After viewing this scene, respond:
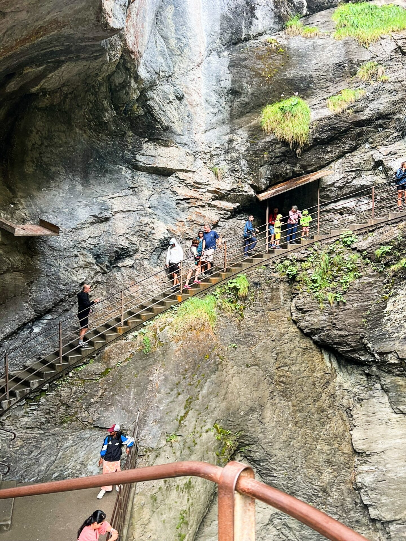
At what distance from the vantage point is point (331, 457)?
9547 millimetres

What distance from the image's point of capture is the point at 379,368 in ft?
32.4

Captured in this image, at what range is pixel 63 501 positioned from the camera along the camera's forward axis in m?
6.85

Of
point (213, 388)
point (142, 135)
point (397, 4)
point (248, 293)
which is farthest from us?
point (397, 4)

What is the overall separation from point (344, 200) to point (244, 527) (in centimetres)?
1489

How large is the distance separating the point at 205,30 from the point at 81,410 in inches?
624

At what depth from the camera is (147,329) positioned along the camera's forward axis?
34.7ft

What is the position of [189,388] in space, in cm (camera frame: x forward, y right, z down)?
(935, -33, 284)

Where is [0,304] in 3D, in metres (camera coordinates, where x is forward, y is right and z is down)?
(10.85, -5.63, 0.94)

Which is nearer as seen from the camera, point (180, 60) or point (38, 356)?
point (38, 356)

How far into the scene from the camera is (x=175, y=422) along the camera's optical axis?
8836mm

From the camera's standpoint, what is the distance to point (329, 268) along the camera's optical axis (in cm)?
1127

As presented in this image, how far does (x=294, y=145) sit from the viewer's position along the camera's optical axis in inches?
593

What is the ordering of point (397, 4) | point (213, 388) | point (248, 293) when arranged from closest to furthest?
point (213, 388), point (248, 293), point (397, 4)

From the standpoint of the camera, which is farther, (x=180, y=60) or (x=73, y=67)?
(x=180, y=60)

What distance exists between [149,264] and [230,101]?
8000mm

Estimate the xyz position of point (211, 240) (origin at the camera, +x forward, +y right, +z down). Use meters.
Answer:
(13.00, 0.27, -1.01)

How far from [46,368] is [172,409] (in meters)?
3.39

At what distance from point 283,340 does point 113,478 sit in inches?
372

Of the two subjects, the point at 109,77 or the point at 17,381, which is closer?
the point at 17,381

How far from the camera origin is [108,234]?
12961 millimetres

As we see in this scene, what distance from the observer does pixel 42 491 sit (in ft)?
6.29

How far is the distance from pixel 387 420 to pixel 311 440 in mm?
1935
